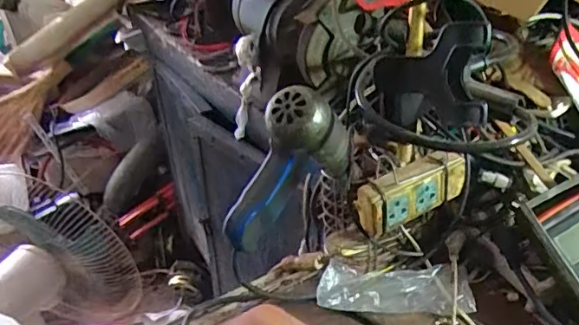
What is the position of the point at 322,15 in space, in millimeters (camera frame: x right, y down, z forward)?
(48, -203, 714)

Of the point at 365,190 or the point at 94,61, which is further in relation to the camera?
the point at 94,61

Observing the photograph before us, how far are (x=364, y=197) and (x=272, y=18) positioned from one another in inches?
14.27

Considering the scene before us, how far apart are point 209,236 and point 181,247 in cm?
42.6

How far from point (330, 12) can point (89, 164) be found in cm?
126.7

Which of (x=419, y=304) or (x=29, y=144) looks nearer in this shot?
(x=419, y=304)

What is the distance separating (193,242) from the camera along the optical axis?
65.11 inches

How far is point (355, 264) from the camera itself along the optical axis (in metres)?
0.630

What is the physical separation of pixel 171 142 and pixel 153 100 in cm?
15.7

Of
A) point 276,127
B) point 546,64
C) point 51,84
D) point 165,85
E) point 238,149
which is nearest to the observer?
point 276,127

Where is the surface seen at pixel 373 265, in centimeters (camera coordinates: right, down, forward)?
(10.5, 12.9, 62.9)

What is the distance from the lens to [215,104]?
112.4 centimetres

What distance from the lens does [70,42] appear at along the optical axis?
150.1 cm

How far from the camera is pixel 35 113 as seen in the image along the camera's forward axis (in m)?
1.732

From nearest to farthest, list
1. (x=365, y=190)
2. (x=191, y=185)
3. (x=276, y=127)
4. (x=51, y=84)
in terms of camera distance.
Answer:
(x=276, y=127) < (x=365, y=190) < (x=191, y=185) < (x=51, y=84)

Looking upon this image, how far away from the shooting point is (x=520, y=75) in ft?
2.384

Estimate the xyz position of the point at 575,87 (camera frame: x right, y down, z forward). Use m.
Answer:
(0.404, -0.106, 0.677)

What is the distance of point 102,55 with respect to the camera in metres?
1.474

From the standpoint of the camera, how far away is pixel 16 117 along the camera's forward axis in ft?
5.778

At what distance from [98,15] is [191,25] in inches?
16.44

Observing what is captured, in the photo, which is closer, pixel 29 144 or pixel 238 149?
pixel 238 149

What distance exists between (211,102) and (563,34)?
0.707 metres

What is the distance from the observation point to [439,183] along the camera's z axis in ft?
1.856
